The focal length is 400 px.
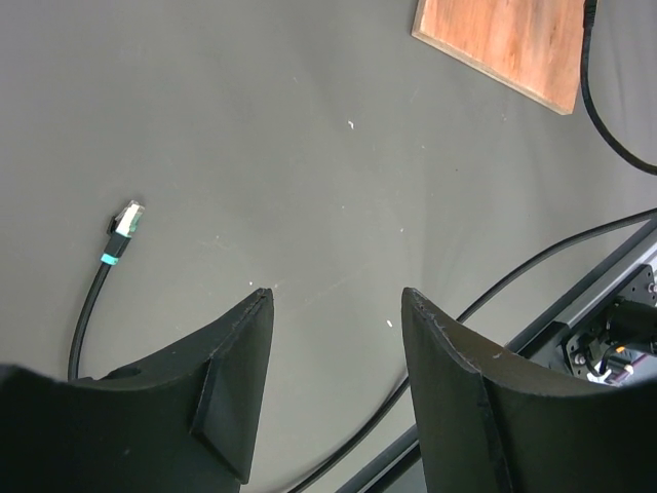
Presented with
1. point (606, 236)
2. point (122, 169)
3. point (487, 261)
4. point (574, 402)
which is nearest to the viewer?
point (574, 402)

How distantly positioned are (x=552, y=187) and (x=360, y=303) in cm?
27.9

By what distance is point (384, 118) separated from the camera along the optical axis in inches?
13.94

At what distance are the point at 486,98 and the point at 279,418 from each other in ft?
1.197

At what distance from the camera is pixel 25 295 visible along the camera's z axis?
0.836 feet

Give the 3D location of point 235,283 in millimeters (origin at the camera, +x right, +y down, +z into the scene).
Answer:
(-77, 29, 314)

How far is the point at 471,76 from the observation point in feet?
1.282

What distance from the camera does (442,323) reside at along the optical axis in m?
0.108

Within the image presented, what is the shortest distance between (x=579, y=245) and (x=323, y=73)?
15.41 inches

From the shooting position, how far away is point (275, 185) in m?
0.318

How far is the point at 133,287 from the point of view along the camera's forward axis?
11.12 inches

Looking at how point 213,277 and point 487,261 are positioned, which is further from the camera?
point 487,261

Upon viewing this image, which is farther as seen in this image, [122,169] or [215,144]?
[215,144]

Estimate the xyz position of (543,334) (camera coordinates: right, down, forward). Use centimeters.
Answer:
(26.2, 10.9, 49.7)

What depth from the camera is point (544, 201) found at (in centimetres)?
46.2

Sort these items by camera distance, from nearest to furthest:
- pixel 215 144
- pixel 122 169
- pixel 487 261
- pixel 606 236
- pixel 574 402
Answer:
pixel 574 402
pixel 122 169
pixel 215 144
pixel 487 261
pixel 606 236

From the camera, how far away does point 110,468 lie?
0.051 m

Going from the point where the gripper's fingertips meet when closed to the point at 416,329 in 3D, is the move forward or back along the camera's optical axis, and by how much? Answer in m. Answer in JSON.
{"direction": "back", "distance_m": 0.028}

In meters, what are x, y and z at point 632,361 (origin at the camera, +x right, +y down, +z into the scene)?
(0.431, 0.164, 0.571)

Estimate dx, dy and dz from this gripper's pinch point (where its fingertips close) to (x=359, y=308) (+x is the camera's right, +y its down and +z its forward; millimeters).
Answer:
(23, 37, 219)

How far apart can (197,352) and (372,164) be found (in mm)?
291

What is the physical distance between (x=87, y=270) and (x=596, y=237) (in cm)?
56.8

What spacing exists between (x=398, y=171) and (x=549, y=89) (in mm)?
208

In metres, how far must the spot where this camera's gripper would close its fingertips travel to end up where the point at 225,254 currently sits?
0.180

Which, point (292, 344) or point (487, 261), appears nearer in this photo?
point (292, 344)

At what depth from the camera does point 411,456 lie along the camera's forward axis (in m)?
0.424

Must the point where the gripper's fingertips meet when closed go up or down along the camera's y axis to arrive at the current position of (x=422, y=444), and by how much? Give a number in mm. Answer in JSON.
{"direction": "down", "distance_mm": 37}
